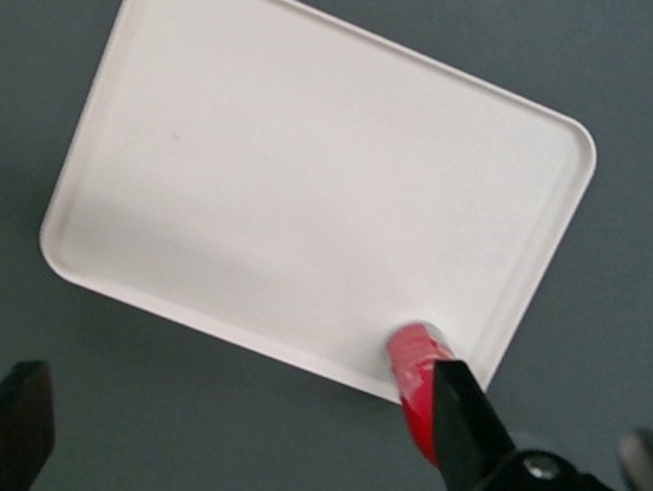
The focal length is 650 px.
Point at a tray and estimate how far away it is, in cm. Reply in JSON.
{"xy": [302, 183], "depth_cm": 49.6}
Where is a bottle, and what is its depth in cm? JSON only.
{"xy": [416, 364], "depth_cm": 45.5}
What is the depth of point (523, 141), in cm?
49.7
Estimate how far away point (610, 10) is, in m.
0.48
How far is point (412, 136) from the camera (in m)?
0.49
